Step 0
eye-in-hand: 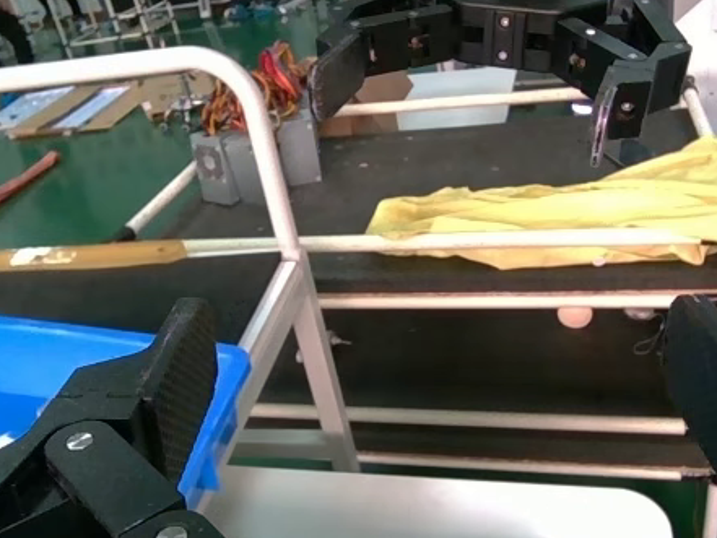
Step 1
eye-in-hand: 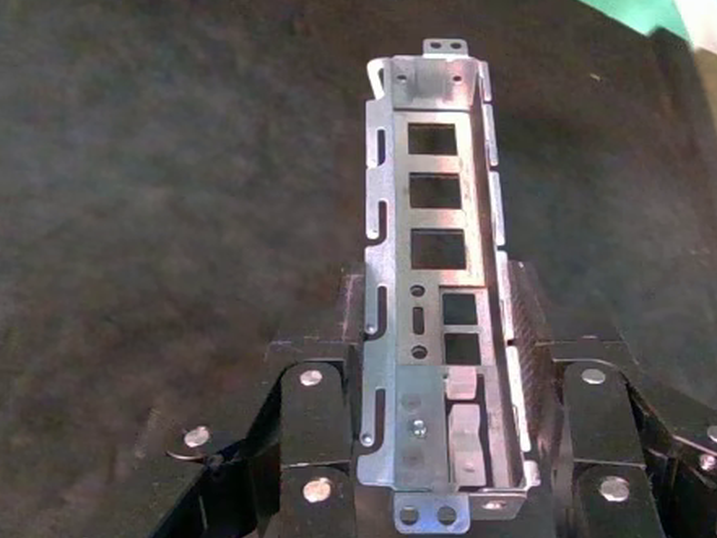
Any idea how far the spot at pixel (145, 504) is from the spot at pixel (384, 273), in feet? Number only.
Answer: 0.3
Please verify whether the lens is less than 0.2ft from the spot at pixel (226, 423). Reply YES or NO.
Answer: NO.
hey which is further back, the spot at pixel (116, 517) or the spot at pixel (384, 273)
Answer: spot at pixel (384, 273)
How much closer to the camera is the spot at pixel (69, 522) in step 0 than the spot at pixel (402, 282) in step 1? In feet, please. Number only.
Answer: 0.2
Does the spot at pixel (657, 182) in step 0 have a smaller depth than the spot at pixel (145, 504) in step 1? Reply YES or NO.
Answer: NO.
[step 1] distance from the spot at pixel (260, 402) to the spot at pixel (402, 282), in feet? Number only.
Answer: 0.2
